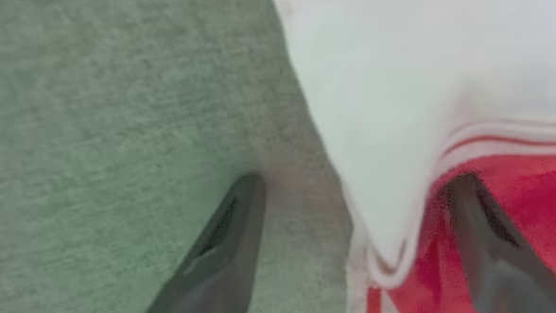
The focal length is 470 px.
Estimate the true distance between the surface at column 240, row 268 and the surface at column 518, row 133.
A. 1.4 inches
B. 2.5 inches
B. 2.5 inches
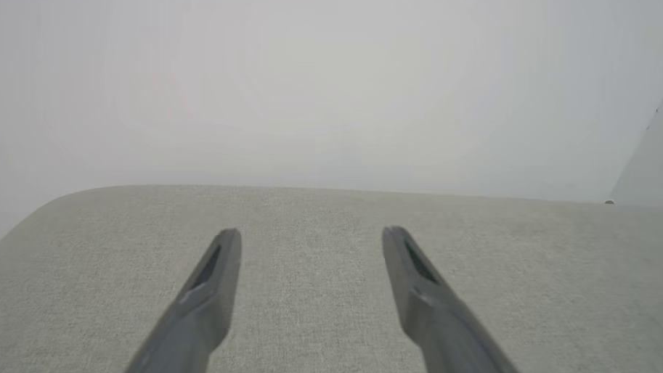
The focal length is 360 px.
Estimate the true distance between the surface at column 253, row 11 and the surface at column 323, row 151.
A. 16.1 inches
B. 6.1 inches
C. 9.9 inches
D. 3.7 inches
C. 9.9 inches
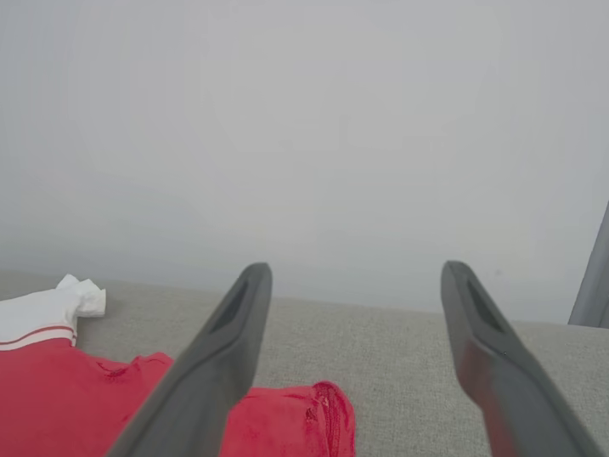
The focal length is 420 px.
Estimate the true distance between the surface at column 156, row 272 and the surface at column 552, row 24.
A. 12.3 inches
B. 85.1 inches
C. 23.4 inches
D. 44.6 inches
C. 23.4 inches
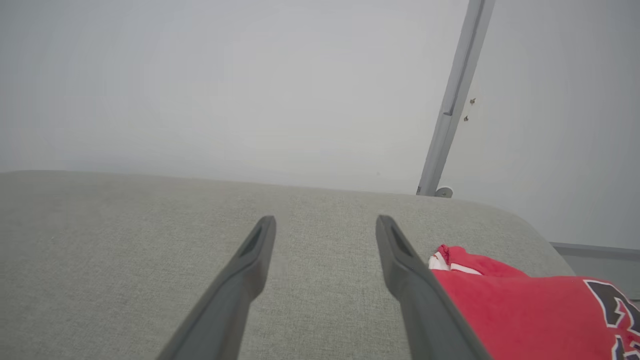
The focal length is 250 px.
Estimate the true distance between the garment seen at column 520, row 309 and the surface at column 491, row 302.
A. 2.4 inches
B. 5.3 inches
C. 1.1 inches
C. 1.1 inches
